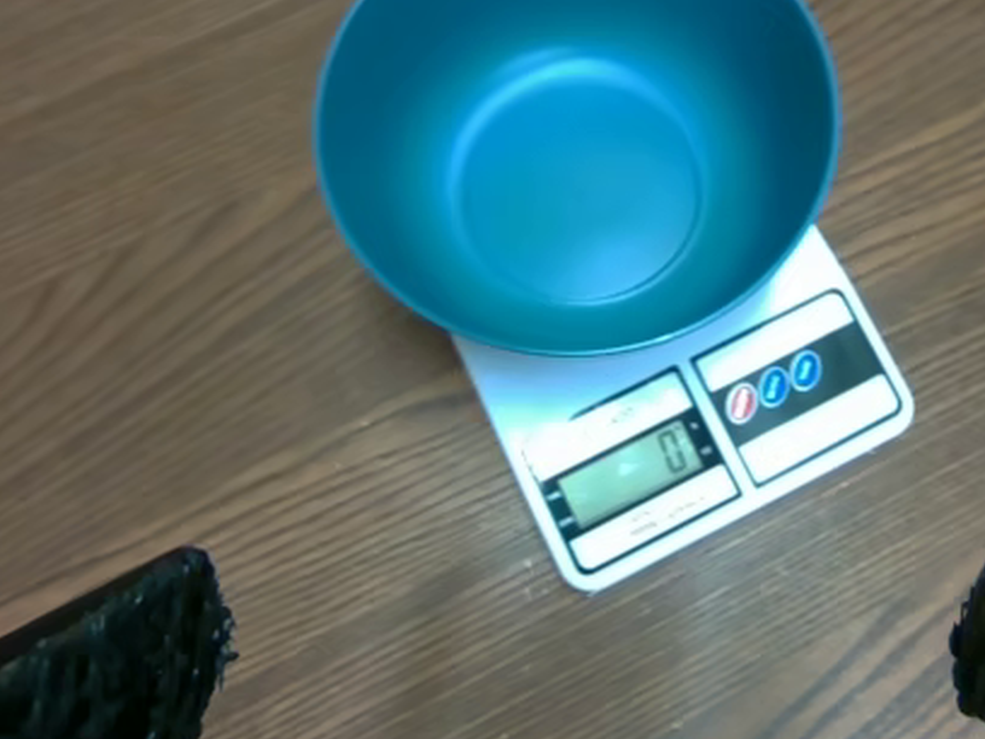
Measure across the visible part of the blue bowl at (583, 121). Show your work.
Physical size ≈ 16.6 cm
Edges: (317, 124), (838, 124)
Apparent size = 838 − 317 = 521 px
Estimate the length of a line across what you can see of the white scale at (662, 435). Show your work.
Physical size ≈ 15.3 cm
Edges: (514, 471), (863, 305)
Apparent size = √((863 − 514)² + (471 − 305)²) = 386 px
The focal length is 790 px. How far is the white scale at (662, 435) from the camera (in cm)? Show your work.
Distance from the camera = focal length × physical size / apparent size = 790 × 15.3 / 386 = 31.3 cm
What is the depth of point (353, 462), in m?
0.316
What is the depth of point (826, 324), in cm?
31.3
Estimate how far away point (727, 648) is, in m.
0.295
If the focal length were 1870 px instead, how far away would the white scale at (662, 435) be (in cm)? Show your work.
Distance from the camera = focal length × physical size / apparent size = 1870 × 15.3 / 386 = 74.1 cm
